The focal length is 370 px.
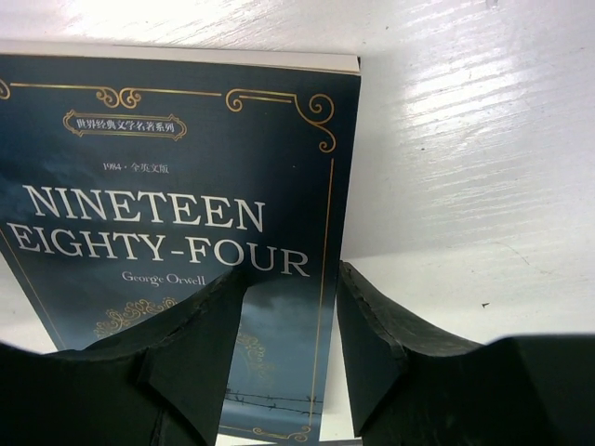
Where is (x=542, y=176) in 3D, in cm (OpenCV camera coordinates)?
(7.8, -1.6, 11.6)

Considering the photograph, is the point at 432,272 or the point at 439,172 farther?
the point at 432,272

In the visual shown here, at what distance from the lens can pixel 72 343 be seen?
169 mm

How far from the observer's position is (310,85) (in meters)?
0.090

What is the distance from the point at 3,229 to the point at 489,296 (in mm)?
189

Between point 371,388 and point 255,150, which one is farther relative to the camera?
point 255,150

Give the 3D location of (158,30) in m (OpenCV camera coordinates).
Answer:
(-0.039, -0.055, 0.102)

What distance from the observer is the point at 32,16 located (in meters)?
0.103

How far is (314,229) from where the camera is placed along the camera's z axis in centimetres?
11.4

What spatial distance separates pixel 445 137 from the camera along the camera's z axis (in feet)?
0.371

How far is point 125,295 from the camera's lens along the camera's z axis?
0.144 m

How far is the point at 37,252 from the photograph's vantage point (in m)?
0.136

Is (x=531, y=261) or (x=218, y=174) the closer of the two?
(x=218, y=174)

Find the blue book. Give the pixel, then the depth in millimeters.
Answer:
(177, 242), 123 millimeters

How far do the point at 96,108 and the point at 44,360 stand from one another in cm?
8.0

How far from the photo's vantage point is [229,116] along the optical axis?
95 millimetres

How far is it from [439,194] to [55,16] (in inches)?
5.02
